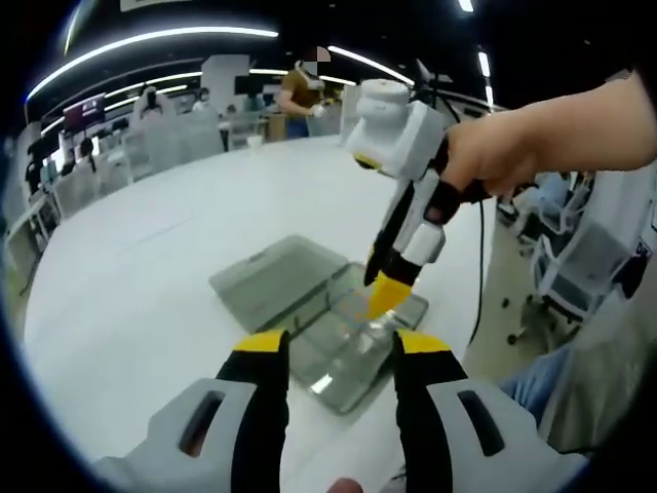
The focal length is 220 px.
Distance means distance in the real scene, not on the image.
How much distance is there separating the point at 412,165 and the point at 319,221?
1.068 feet

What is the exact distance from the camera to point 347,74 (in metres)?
3.897

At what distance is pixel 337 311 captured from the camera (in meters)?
0.276

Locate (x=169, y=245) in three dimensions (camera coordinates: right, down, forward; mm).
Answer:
(-340, 15, 344)

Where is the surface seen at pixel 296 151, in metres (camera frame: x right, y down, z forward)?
(-0.205, -0.422, 0.990)

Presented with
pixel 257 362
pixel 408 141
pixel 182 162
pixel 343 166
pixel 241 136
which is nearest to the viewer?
pixel 257 362

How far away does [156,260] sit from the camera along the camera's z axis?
305 millimetres

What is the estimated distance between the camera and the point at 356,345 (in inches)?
9.28

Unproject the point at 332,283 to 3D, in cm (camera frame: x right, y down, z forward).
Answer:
(-0.8, 5.7, 27.0)

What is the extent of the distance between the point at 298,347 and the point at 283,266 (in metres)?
0.131

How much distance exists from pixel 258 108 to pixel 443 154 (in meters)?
3.932

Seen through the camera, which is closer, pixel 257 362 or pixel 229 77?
pixel 257 362

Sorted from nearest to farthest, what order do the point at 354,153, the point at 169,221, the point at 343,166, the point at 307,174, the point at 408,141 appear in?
the point at 408,141 < the point at 354,153 < the point at 169,221 < the point at 307,174 < the point at 343,166

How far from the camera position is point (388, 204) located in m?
0.557

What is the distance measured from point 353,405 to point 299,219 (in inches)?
14.47

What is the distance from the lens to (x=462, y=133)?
15.1 centimetres

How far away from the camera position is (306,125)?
138.9cm

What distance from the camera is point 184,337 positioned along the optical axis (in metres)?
0.206

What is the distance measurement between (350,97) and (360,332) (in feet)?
3.835

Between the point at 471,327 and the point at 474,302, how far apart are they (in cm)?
5.4

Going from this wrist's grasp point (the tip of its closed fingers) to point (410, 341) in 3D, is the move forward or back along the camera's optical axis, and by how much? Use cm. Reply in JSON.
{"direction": "back", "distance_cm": 3.1}

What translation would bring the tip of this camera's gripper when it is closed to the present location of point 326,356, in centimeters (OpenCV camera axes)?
(-1.0, 8.3, 9.6)

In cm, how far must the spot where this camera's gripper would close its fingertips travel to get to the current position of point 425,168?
12.7

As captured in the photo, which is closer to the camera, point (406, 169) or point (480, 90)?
point (406, 169)

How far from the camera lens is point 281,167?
0.751 meters

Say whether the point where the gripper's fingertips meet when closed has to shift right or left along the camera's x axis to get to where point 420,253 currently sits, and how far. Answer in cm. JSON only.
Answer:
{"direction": "right", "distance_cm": 6.6}

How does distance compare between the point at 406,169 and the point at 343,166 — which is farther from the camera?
the point at 343,166
